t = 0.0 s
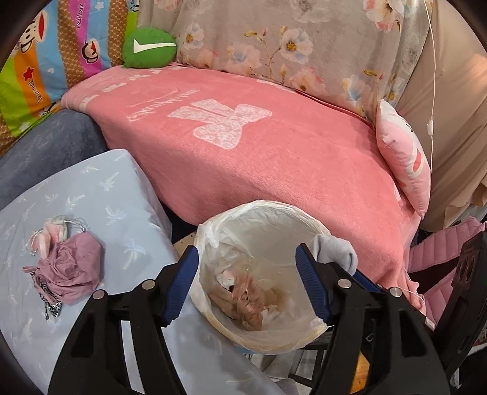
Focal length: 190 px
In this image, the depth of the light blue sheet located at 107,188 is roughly 29.6 centimetres.
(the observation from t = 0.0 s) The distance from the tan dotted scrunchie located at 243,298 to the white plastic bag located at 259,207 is 23.9 centimetres.
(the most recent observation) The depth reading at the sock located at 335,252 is 15.7 centimetres.
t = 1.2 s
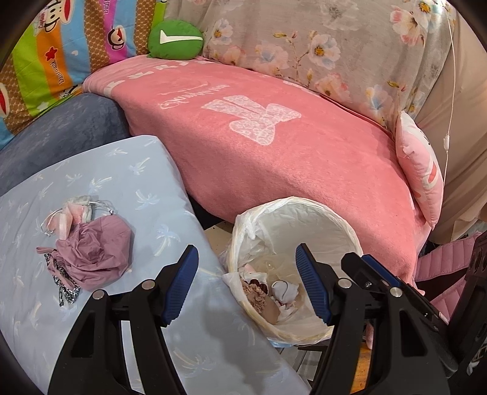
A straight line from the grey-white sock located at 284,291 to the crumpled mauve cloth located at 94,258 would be 40.0 centimetres long.
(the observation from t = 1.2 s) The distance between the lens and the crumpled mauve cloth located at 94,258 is 18.0 centimetres.
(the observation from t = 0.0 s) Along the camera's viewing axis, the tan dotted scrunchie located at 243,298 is 40.6 centimetres out.
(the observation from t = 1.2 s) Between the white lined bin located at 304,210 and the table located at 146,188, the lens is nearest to the table.
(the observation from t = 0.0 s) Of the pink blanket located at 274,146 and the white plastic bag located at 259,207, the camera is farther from the pink blanket.
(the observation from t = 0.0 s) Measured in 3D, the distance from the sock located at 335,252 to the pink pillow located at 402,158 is 51.3 centimetres.
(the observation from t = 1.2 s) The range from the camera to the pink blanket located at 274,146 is 39.2 centimetres.
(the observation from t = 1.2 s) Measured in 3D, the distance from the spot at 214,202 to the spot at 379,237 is 40.3 centimetres.
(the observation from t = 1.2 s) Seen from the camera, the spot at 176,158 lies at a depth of 48.1 centimetres.
